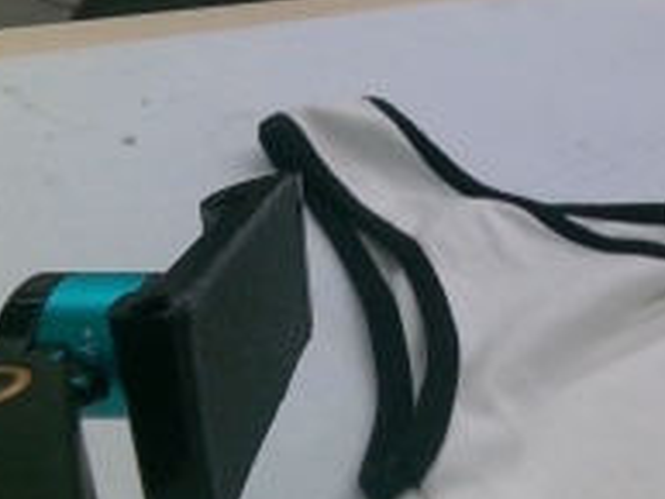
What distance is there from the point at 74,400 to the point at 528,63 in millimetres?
385

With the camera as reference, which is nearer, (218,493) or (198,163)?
(218,493)

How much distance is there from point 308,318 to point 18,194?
186 mm

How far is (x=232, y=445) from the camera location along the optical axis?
3.29 inches

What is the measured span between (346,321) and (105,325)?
0.468 ft

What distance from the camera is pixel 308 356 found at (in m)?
0.213

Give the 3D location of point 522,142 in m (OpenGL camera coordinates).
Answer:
(0.086, 0.048, -0.329)

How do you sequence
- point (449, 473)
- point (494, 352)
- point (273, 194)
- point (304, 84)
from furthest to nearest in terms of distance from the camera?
point (304, 84), point (494, 352), point (449, 473), point (273, 194)

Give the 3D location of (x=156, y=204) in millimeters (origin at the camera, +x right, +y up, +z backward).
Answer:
(-58, 16, -270)

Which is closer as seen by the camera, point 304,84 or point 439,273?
point 439,273

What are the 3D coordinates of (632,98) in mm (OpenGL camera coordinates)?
(164, 83, -387)

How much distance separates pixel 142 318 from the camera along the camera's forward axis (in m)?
0.075

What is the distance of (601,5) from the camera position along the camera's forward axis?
0.523 meters

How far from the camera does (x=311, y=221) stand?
266mm

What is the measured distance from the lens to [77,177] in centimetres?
28.0

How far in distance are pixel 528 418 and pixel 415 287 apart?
5.9cm

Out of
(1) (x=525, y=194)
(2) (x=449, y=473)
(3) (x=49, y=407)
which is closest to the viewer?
(3) (x=49, y=407)

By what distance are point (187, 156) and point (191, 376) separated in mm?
229

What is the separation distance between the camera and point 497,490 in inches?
7.03

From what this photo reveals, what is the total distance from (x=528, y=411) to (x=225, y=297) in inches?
5.44

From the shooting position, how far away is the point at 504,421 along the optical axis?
196 millimetres

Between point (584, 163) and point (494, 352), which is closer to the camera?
point (494, 352)

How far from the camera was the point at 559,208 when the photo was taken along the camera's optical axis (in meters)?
0.284
